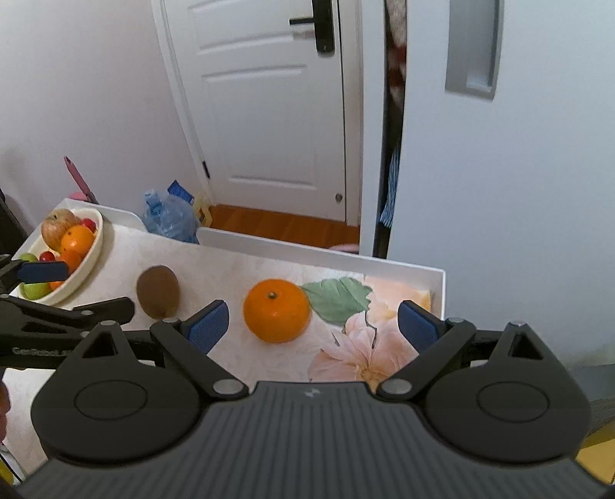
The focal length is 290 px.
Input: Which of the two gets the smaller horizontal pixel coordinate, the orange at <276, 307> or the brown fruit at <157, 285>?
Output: The brown fruit.
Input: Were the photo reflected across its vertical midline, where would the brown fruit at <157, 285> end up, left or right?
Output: Right.
